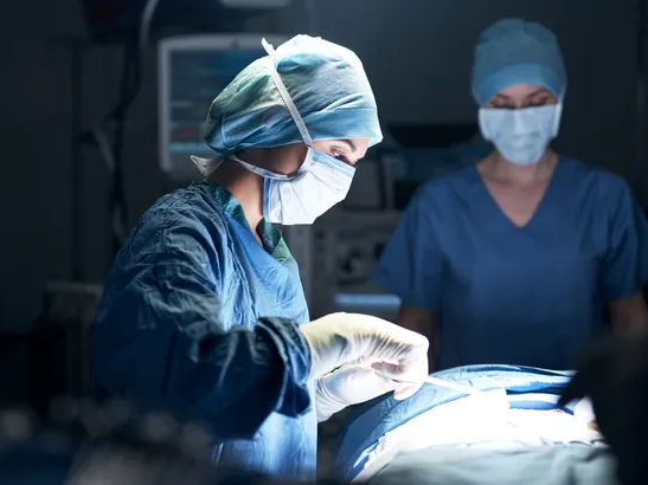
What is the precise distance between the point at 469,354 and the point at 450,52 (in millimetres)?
1782

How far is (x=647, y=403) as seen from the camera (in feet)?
1.78

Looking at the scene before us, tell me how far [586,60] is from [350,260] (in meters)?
1.28

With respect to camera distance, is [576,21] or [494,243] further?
[576,21]

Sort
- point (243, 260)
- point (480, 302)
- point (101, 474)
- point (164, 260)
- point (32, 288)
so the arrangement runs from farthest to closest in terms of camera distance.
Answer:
1. point (32, 288)
2. point (480, 302)
3. point (243, 260)
4. point (164, 260)
5. point (101, 474)

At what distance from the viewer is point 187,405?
3.15ft

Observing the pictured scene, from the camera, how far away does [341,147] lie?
4.22ft

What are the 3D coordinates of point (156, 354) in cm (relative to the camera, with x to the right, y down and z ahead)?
(-18, 12, 97)

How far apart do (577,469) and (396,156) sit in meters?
2.00

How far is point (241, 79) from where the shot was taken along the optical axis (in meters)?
1.28

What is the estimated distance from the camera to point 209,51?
2724 millimetres

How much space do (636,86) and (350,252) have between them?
1.13 meters

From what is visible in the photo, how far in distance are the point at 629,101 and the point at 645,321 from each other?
5.57ft

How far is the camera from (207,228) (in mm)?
1152

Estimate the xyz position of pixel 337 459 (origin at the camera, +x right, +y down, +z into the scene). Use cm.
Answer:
(2, 38, 156)

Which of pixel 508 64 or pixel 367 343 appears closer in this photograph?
pixel 367 343

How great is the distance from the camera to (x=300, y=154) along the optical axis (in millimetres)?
1252

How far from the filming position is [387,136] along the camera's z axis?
3.15 m

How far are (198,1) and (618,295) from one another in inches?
75.8

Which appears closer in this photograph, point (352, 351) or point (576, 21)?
point (352, 351)

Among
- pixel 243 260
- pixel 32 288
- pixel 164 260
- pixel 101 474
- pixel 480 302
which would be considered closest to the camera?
pixel 101 474

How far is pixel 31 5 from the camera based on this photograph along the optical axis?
11.6 ft

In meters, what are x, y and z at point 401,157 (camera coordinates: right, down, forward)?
(0.25, -0.28, 2.97)
